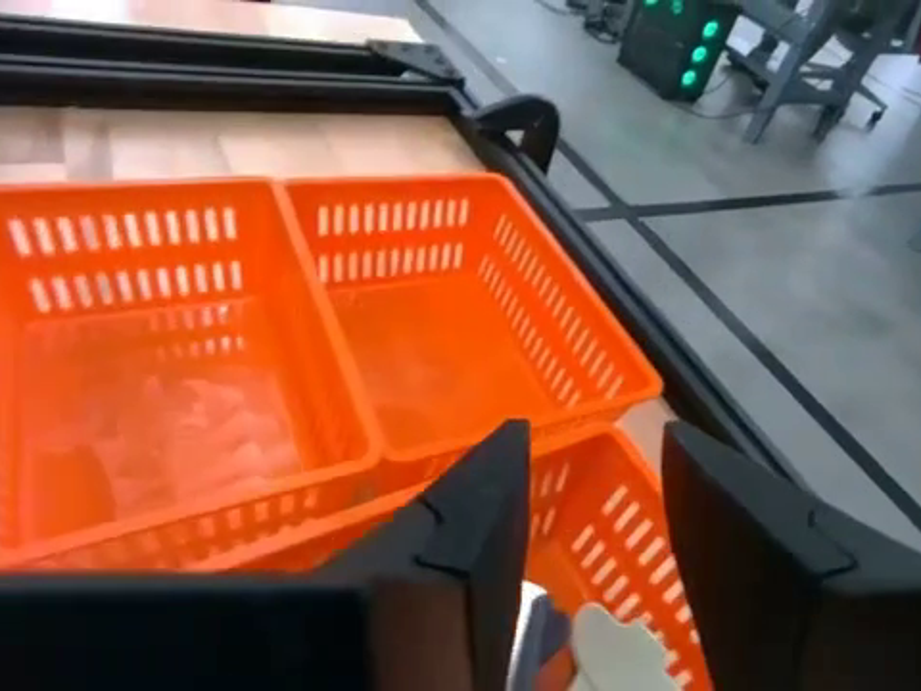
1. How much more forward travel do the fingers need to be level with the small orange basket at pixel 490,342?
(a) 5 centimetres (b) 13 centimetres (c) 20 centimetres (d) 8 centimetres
(c) 20 centimetres
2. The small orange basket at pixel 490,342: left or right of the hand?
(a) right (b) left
(b) left
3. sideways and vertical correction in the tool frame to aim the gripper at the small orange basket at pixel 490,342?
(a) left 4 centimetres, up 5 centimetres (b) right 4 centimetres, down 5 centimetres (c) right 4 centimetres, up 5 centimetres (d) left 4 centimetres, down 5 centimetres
(d) left 4 centimetres, down 5 centimetres
